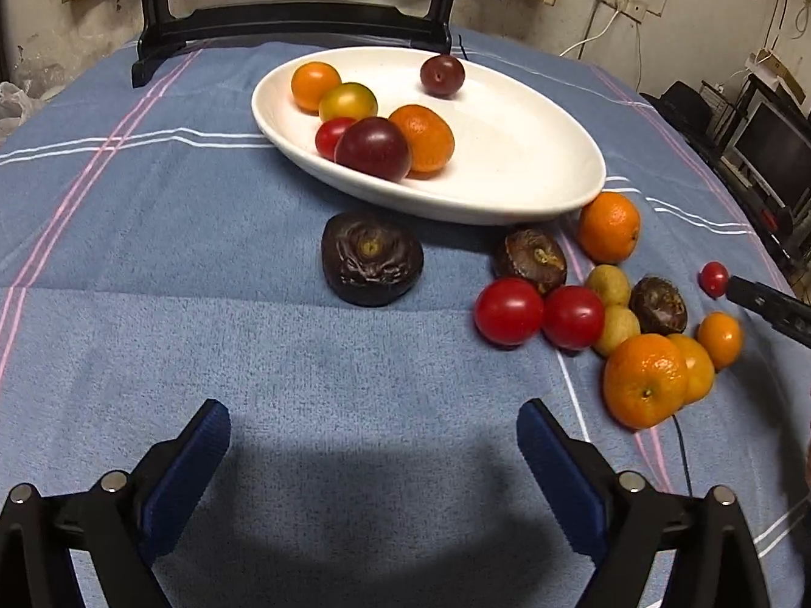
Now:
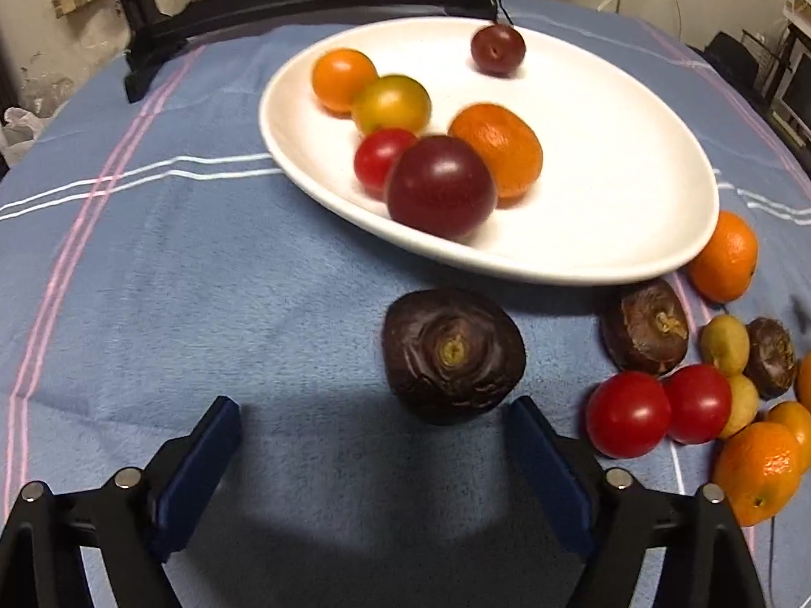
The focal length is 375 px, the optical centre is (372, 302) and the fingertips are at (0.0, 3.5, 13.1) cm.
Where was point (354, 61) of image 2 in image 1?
[325, 71]
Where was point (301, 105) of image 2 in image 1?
[282, 101]
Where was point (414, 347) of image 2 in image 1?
[343, 240]
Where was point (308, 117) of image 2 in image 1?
[287, 110]
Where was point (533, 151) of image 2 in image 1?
[446, 137]
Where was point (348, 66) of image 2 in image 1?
[320, 75]
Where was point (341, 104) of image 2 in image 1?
[312, 104]
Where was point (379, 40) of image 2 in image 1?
[348, 61]
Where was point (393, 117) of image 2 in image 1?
[348, 111]
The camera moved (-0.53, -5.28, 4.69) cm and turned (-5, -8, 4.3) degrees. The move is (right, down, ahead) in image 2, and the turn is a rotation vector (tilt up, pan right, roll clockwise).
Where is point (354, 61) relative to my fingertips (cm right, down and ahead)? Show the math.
Match in image 1: (325, 71)
Lens distortion: too large to triangulate
Estimated depth: about 17.3 cm
Right of the camera: about -1.0 cm
Down from the camera: about -13.1 cm
From the fingertips = (right, down, depth) - fingertips = (-1.0, -13.1, 17.3) - (0.0, 3.5, 13.1) = (-1.0, -16.6, 4.2) cm
If I closed now, would that point be between the fingertips? no
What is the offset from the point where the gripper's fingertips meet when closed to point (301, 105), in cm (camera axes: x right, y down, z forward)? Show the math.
Match in image 1: (282, 101)
Lens distortion: too large to triangulate
Estimated depth: about 18.4 cm
Right of the camera: about -3.9 cm
Down from the camera: about -10.9 cm
From the fingertips = (right, down, depth) - fingertips = (-3.9, -10.9, 18.4) - (0.0, 3.5, 13.1) = (-3.9, -14.4, 5.3) cm
If I closed now, would that point be between the fingertips? no
